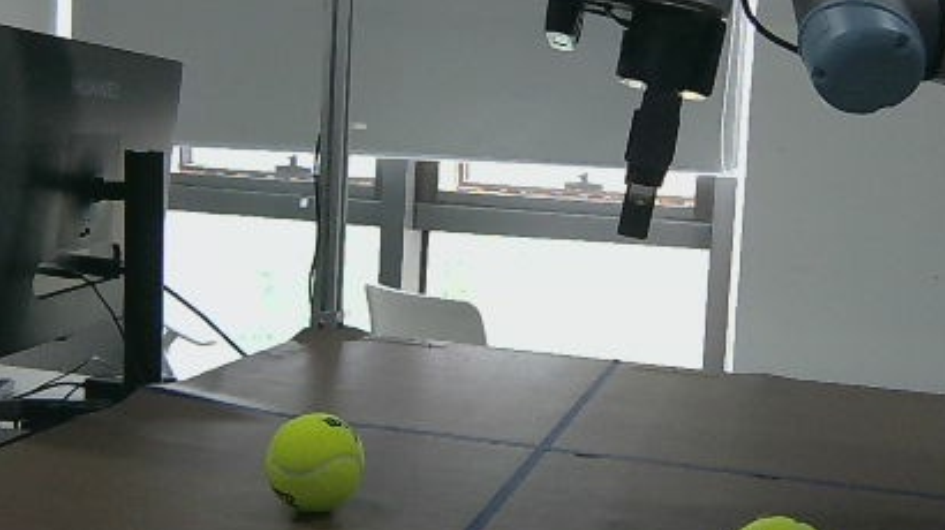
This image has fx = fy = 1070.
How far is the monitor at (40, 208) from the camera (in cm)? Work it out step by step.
Physical span ≈ 31.5 cm
Opposite edges: (26, 349), (58, 37)
Span in pixels = sqrt((58 - 26)^2 + (349 - 37)^2) = 314 px
Depth = focal length * physical span / span in pixels = 1070 * 31.5 / 314 = 107.3 cm
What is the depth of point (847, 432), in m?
1.05
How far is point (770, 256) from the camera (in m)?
2.56
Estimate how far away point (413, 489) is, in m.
0.81
